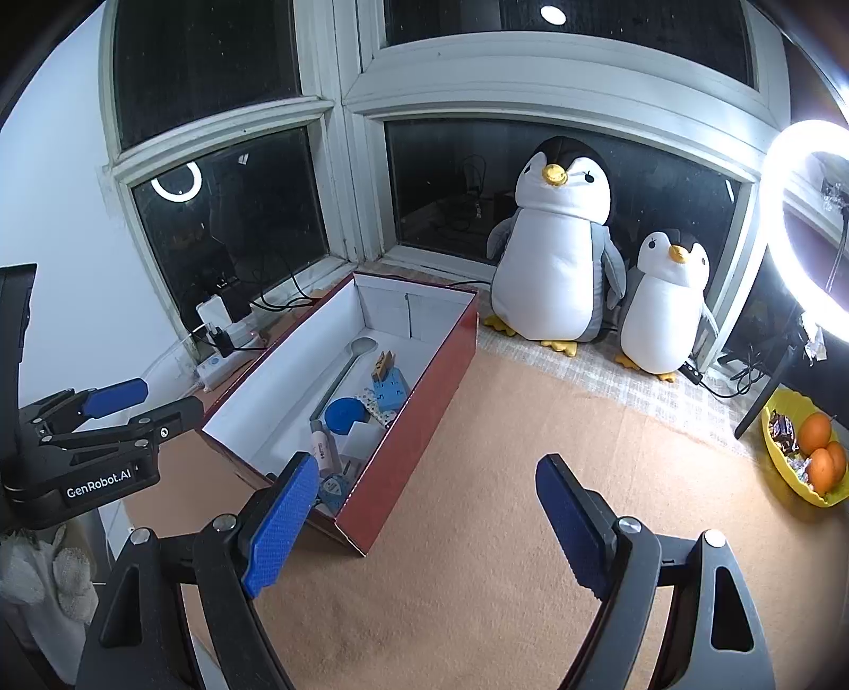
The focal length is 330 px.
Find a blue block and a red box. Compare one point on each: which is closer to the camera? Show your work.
Blue block: at (390, 394), depth ≈ 39.8 cm
Red box: at (258, 422), depth ≈ 35.3 cm
Comparison: 35.3 < 39.8
Closer to the camera: red box
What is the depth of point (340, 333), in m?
0.47
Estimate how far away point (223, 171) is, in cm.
39.9
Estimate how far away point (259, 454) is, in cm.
35.7
